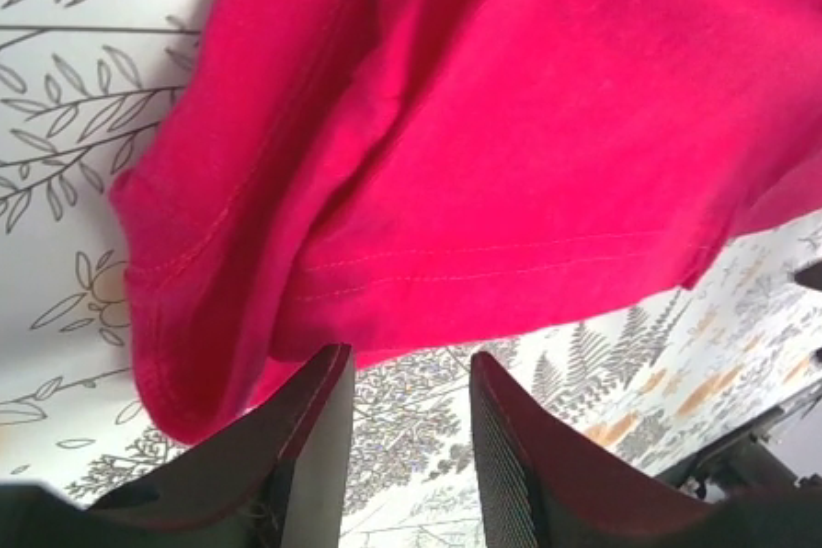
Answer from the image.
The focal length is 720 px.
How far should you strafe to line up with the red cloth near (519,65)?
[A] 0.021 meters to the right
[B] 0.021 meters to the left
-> A
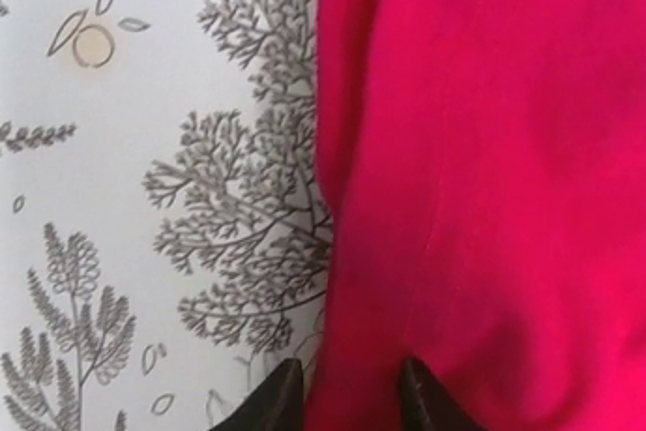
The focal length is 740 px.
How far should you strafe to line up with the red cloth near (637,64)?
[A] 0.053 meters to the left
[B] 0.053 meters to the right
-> B
